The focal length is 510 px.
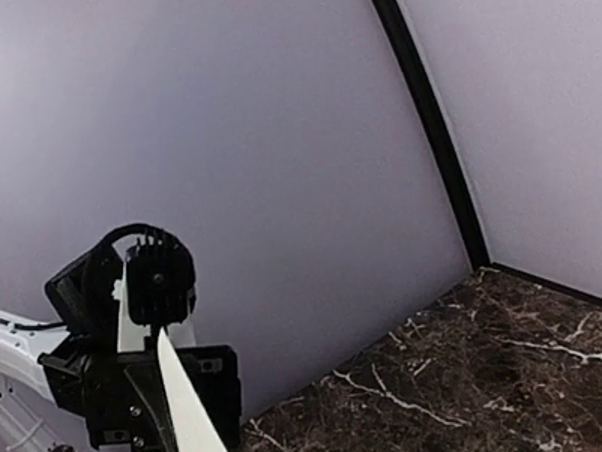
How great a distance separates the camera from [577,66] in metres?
0.565

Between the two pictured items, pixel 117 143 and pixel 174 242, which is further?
pixel 117 143

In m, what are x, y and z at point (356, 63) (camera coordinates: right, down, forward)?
(0.095, -0.274, 0.839)

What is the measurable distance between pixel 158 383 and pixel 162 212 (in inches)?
20.11

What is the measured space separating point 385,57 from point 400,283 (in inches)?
16.04

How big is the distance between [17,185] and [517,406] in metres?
0.750

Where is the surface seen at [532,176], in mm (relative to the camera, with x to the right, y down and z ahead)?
(363, -76, 750)

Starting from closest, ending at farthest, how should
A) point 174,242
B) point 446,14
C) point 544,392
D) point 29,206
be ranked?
point 174,242
point 544,392
point 29,206
point 446,14

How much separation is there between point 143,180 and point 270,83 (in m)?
0.250

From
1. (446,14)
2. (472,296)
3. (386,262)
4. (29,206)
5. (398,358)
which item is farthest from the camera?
(386,262)

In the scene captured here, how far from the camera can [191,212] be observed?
77.4 centimetres

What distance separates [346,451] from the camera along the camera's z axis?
0.657 m

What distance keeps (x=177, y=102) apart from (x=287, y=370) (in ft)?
1.588

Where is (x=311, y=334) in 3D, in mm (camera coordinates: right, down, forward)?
(19, 188, 885)

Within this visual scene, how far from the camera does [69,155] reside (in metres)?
0.690

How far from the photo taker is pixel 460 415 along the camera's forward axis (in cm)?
63.0

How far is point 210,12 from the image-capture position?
2.406 ft

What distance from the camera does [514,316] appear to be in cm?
76.4

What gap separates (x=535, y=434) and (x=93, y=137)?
2.336ft

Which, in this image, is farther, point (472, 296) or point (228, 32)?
point (472, 296)

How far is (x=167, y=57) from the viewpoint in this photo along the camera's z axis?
2.368ft

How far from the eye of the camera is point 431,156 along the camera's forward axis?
0.924m
